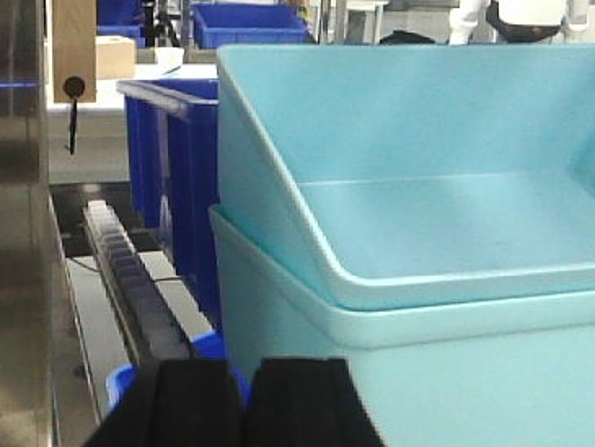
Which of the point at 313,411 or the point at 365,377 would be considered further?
the point at 365,377

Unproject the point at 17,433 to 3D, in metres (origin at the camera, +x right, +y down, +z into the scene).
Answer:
(-0.103, 0.077, 0.294)

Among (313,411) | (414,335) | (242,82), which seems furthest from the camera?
(242,82)

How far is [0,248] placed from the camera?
10.62 inches

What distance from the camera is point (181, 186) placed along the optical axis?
53.8cm

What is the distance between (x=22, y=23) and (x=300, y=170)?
12.66 inches

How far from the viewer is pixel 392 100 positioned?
554 millimetres

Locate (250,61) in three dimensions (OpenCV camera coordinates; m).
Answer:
(-0.030, -0.104, 0.512)

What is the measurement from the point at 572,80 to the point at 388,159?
5.80 inches

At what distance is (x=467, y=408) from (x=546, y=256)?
197 millimetres

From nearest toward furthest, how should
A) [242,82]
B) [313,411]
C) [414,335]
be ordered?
[313,411], [414,335], [242,82]

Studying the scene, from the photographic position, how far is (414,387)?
1.138 feet

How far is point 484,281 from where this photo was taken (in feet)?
1.097

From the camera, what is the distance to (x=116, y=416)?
103 millimetres

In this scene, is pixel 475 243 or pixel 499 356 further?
pixel 475 243

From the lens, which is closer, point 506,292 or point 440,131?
point 506,292

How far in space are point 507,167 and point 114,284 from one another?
325 millimetres

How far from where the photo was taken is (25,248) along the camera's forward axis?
0.275 metres

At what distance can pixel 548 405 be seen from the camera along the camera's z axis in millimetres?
377

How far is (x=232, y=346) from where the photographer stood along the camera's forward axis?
464 millimetres

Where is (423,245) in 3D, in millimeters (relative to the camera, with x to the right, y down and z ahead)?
(79, 14, 520)

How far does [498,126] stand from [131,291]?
12.06 inches

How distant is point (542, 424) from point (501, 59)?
0.280 metres
